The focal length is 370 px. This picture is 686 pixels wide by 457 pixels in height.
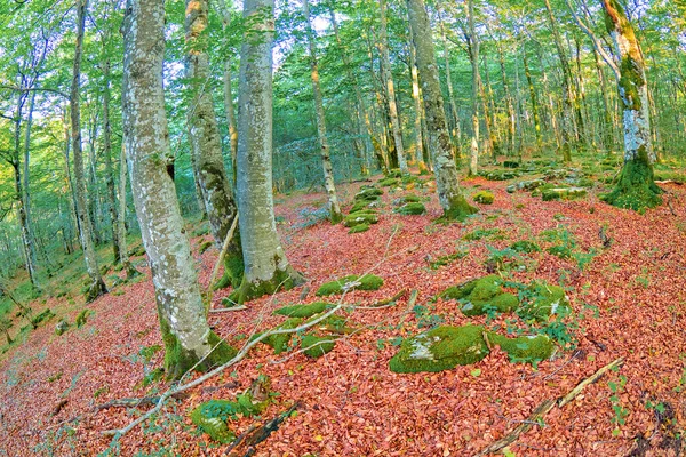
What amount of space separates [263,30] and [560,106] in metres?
30.4

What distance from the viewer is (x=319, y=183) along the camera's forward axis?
22797 millimetres

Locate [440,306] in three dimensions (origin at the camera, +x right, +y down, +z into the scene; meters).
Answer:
(1.35, 1.08, 5.14)

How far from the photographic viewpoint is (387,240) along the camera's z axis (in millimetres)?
9328

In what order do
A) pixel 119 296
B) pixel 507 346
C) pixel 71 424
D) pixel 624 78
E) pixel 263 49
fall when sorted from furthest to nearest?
pixel 119 296 → pixel 624 78 → pixel 263 49 → pixel 71 424 → pixel 507 346

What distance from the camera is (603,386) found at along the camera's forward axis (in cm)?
349

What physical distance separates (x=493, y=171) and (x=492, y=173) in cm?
63

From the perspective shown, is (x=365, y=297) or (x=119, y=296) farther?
(x=119, y=296)

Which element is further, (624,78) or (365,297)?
(624,78)

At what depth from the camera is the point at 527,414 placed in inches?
131

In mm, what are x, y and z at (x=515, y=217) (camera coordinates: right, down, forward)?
(4146, -262, 8961)

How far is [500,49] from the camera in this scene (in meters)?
22.5

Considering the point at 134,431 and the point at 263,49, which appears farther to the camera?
the point at 263,49

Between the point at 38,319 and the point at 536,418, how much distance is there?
16.2 m

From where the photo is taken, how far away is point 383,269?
7.24m

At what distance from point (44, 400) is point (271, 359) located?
475 centimetres

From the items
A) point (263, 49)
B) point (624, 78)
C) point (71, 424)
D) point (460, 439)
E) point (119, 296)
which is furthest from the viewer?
point (119, 296)

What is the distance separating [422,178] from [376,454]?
15.1 m

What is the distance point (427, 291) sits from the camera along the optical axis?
570cm

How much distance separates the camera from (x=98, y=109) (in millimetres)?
21812

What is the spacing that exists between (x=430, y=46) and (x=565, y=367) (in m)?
7.79

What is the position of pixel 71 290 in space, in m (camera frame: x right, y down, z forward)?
(-12.41, 2.85, 17.00)

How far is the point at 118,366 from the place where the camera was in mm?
6270
